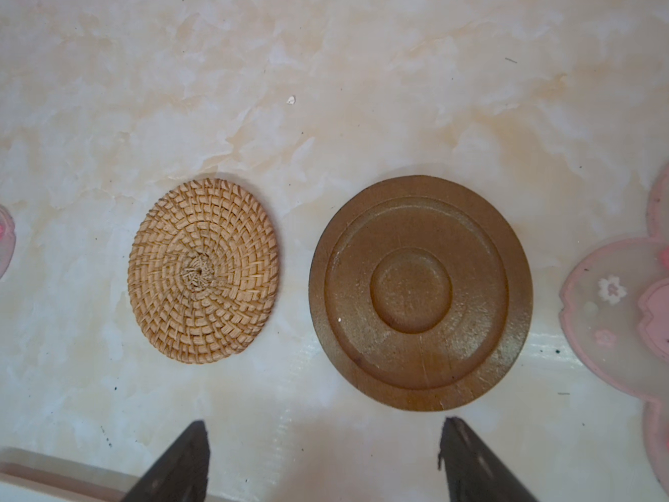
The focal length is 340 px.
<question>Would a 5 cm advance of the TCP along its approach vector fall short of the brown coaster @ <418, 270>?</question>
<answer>Yes</answer>
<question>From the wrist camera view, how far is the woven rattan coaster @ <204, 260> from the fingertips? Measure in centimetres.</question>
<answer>The straight-line distance between the gripper tips and the woven rattan coaster @ <204, 260> is 14.5 cm.</answer>
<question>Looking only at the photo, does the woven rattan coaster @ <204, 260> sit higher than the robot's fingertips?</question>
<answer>Yes.</answer>
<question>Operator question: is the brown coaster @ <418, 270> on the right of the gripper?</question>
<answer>Yes</answer>
